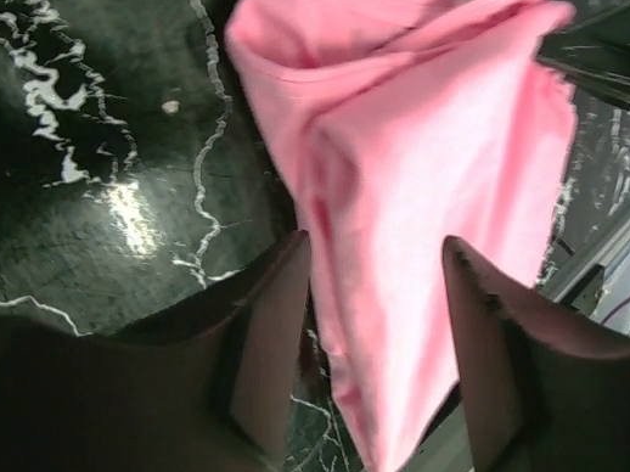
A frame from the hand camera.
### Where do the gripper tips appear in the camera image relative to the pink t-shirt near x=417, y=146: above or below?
below

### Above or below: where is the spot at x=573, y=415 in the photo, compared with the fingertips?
below

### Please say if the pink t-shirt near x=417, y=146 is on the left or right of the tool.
right

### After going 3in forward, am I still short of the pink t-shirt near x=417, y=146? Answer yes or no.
no

